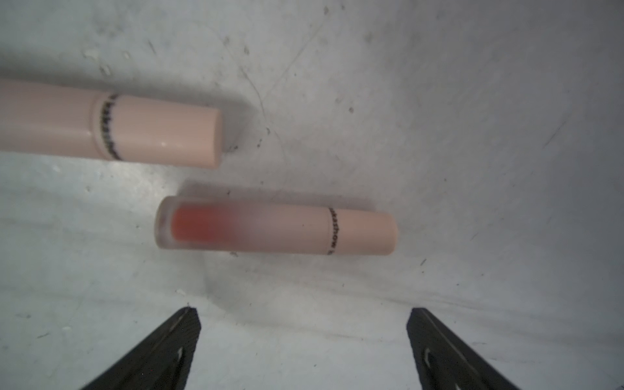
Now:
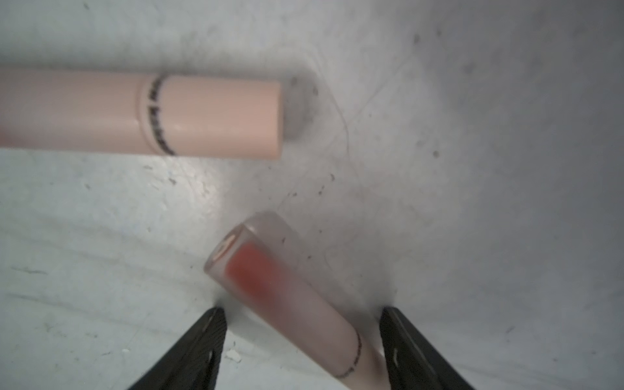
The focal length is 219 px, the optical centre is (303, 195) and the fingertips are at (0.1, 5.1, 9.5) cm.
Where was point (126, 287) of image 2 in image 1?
[65, 254]
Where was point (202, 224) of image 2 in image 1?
[147, 180]
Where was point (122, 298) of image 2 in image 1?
[60, 268]
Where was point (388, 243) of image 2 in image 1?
[321, 190]
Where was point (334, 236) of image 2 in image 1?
[275, 186]
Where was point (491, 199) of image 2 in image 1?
[397, 148]
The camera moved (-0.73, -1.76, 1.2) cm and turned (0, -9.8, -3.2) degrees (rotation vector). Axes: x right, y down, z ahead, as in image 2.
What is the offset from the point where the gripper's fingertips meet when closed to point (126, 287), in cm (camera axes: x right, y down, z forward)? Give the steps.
Match in image 1: (65, 254)
Lens distortion: small
With the camera's turn undone = (65, 254) rotated by (0, 9.8, 3.2) degrees = (132, 235)
Disparity in y = 235 − 287 = -52 px
Pixels from centre = 235 − 195 = 40 px
Depth = (focal length × move down − pixels from centre × move ahead) ÷ disparity = (219 × (-1.76) − 40 × 1.2) ÷ (-52) = (-385.44 − 48) ÷ (-52) = -433.44 ÷ (-52) = 8.3 cm
Right of the camera ≈ -6.7 cm
Down from the camera ≈ 3.3 cm
Offset = (right, down, depth) − fingertips = (-6.7, 3.3, 8.3) − (0.1, 5.1, 9.5) = (-6.8, -1.8, -1.2) cm
Would closing now pinch that exact spot? no
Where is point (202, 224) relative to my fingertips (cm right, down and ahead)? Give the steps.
Match in image 1: (147, 180)
Lens distortion: small
With the camera's turn undone = (147, 180) rotated by (0, 9.8, 3.2) degrees = (199, 175)
Disparity in y = 175 − 224 = -49 px
Pixels from centre = 175 − 195 = -20 px
Depth = (focal length × move down − pixels from centre × move ahead) ÷ disparity = (219 × (-1.76) − (-20) × 1.2) ÷ (-49) = (-385.44 − (-24)) ÷ (-49) = -361.44 ÷ (-49) = 7.4 cm
Right of the camera = (x − centre x) × depth ÷ focal length = (202 − 303) × 7.4 ÷ 219 = -3.4 cm
Down from the camera = (y − centre y) × depth ÷ focal length = (224 − 195) × 7.4 ÷ 219 = 1.0 cm
Offset = (right, down, depth) − fingertips = (-3.4, 1.0, 7.4) − (0.1, 5.1, 9.5) = (-3.5, -4.1, -2.1) cm
Would closing now pinch that exact spot? no
